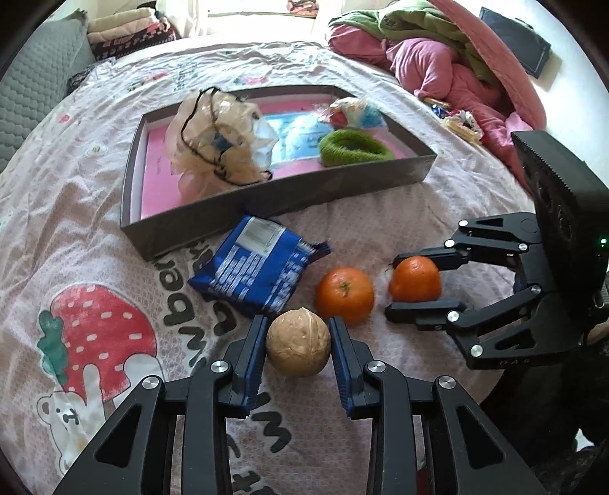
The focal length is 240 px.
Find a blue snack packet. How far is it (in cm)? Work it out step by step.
Position in the image: (259, 274)
Edges: (227, 237), (293, 292)
Size in the image = sqrt((293 - 227)**2 + (292 - 237)**2) = 86 px
Real size ~ 5.1 cm
Depth = focal length * real size / size in the image = 240 * 5.1 / 86 = 14.2 cm
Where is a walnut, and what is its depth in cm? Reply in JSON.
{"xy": [298, 343], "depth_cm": 10.0}
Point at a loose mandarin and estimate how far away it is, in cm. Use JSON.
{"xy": [345, 295], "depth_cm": 13.6}
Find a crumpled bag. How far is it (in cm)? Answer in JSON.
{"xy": [217, 141], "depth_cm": 16.6}
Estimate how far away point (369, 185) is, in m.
0.202
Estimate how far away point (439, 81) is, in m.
0.436
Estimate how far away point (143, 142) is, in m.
0.207
